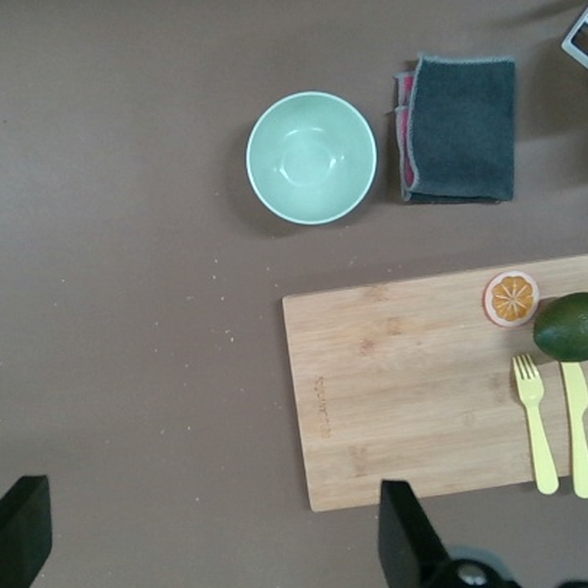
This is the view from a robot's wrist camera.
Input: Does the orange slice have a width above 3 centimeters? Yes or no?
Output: yes
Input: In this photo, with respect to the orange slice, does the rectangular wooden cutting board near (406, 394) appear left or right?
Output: left
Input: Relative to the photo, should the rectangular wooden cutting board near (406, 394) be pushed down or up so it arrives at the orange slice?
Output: up
